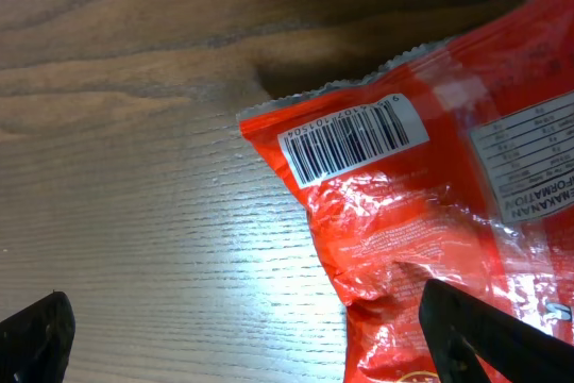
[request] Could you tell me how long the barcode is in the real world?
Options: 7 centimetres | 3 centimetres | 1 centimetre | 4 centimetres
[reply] 4 centimetres
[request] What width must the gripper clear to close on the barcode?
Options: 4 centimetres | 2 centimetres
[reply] 2 centimetres
